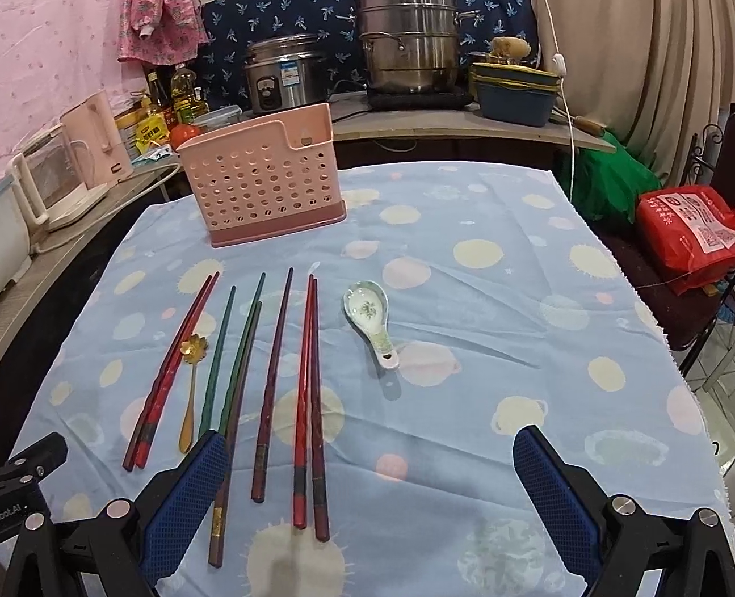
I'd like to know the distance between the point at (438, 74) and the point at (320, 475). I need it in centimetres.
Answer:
approx. 95.0 cm
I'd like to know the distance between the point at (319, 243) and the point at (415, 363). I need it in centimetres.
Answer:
approx. 20.6 cm
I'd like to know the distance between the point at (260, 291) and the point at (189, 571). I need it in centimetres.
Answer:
approx. 26.7 cm
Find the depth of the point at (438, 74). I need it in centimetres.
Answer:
approx. 78.8 cm
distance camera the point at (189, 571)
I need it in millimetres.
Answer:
approx. 149 mm
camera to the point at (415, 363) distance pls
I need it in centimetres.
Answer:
approx. 25.9 cm
